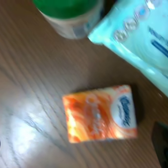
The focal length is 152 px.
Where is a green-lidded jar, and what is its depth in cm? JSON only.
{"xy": [68, 13], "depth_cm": 11.9}
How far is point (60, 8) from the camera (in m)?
0.110
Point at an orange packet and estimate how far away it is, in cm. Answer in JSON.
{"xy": [100, 118], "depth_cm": 15.6}
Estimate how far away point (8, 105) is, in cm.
20.5
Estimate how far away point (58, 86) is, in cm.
19.3
